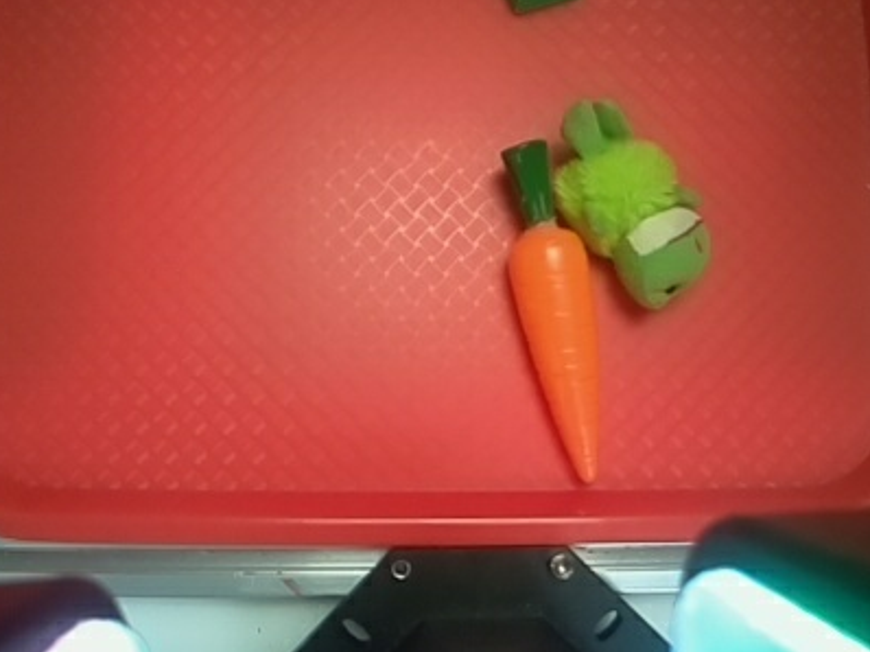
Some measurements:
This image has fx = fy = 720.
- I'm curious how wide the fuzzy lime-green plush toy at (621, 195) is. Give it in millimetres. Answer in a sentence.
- The fuzzy lime-green plush toy at (621, 195) is roughly 40 millimetres across.
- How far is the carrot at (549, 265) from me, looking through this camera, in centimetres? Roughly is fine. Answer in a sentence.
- Along the camera's viewing axis, the carrot at (549, 265) is 26 centimetres out.
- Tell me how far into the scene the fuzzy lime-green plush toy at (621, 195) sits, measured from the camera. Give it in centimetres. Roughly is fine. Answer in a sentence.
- The fuzzy lime-green plush toy at (621, 195) appears at a camera distance of 26 centimetres.
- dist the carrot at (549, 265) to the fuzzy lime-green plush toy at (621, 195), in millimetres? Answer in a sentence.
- The segment joining the carrot at (549, 265) and the fuzzy lime-green plush toy at (621, 195) has a length of 35 millimetres.
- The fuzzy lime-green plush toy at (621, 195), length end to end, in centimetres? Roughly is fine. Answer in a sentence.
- The span of the fuzzy lime-green plush toy at (621, 195) along its longest direction is 7 centimetres.
